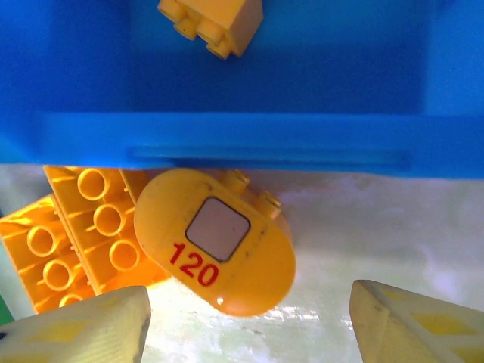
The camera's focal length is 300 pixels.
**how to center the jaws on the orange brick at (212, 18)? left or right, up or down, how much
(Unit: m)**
Left by 0.012 meters, up by 0.081 meters

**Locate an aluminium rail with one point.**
Not found

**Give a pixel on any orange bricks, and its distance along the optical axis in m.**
(84, 235), 0.123 meters

